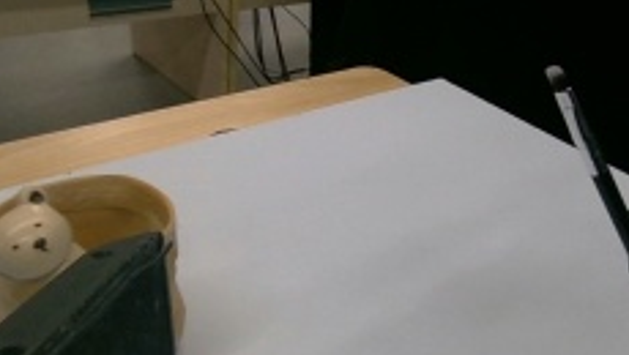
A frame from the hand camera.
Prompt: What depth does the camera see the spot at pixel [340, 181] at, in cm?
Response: 45.3 cm.

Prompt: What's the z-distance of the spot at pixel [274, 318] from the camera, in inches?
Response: 12.7 in.

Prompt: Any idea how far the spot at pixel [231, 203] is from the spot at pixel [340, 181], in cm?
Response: 8.8 cm.

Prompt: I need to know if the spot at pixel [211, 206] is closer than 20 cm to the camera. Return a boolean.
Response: False

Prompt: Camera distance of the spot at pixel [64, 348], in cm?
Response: 6.6 cm.

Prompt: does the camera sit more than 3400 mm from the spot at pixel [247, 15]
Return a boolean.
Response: False

